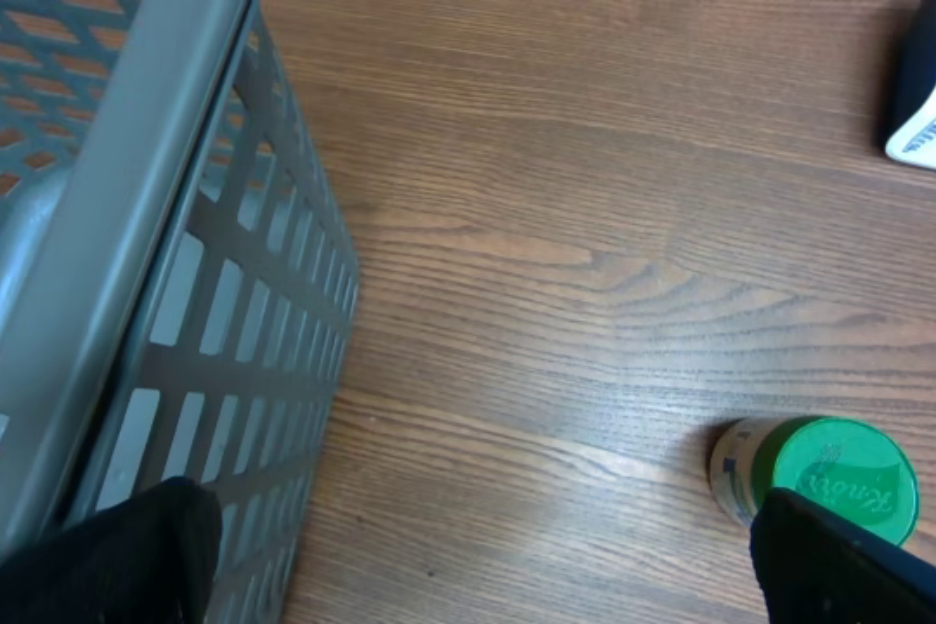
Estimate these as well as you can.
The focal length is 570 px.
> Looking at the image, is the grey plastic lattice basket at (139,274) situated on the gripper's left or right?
left
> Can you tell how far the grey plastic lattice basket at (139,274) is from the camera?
8.4 cm
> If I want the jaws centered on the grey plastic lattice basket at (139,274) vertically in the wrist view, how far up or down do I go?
up by 4.0 cm
